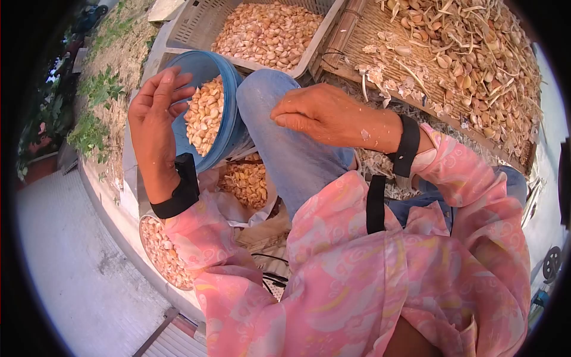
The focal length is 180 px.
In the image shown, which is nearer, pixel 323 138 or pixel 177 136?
pixel 323 138

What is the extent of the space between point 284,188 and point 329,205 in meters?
0.09

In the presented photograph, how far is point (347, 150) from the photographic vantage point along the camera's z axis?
1.572 ft

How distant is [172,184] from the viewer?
0.18 meters

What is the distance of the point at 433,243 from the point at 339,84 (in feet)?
1.96

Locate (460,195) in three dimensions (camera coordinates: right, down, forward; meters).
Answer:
(0.213, 0.016, 0.165)

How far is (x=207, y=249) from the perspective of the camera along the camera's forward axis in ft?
0.74

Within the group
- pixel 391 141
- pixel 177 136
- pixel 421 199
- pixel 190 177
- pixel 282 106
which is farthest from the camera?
pixel 177 136

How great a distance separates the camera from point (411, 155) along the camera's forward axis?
16.6cm

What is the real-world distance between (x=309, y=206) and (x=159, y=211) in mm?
251

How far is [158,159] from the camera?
5.82 inches

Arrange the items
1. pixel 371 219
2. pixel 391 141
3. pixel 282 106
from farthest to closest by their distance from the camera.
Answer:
pixel 371 219 > pixel 282 106 > pixel 391 141

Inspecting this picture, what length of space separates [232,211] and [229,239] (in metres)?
0.33

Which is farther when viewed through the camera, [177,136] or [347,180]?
[177,136]

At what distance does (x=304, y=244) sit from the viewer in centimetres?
31.0

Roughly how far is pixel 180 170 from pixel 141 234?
593mm

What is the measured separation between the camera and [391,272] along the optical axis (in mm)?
162

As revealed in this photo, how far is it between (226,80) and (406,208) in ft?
1.40

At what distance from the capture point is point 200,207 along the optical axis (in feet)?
0.72

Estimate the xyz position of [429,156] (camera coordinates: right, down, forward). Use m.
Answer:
(0.144, -0.029, 0.160)

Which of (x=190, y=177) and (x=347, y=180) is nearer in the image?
(x=190, y=177)

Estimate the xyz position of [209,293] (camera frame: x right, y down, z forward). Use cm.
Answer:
(-12.9, 16.2, 21.1)

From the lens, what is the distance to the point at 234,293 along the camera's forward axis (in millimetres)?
201
